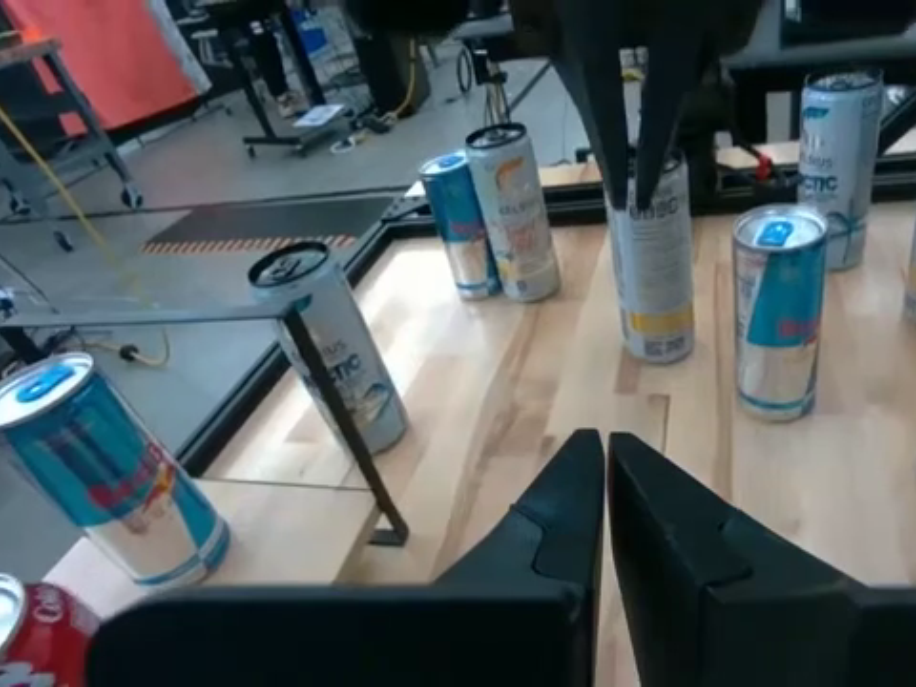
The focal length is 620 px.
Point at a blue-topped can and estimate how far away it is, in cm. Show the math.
Location: (90, 457)
Edges: (11, 374), (208, 571)
Size in the image = sqrt((208 - 11)^2 + (571 - 374)^2) = 279 px
True size ≈ 14.0 cm
Distance from the camera = focal length * true size / size in the image = 620 * 14.0 / 279 = 31.1 cm
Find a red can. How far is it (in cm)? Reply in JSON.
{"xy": [14, 628], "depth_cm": 18.9}
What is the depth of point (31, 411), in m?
0.27
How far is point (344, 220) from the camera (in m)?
3.09
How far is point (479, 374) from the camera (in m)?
0.52
